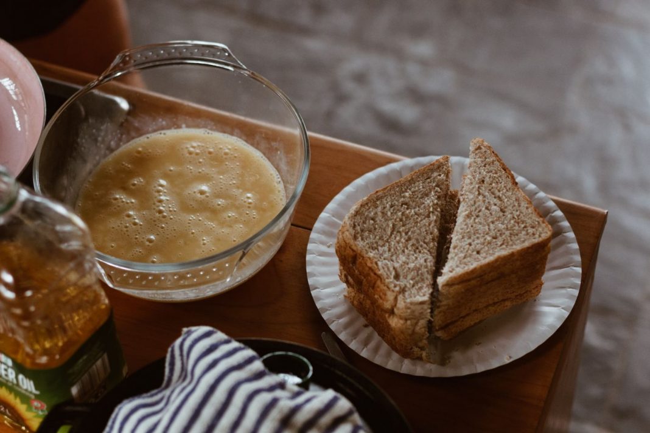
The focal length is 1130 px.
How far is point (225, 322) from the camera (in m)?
0.93
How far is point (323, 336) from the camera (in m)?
0.91
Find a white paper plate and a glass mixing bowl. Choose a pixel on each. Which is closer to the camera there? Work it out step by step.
White paper plate: at (478, 337), depth ≈ 90.3 cm
Glass mixing bowl: at (164, 107), depth ≈ 103.8 cm
Compare the depths: 90.3 < 103.8
Answer: white paper plate
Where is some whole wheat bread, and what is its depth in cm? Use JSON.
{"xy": [441, 252], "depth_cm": 95.5}
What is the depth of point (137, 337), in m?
0.92
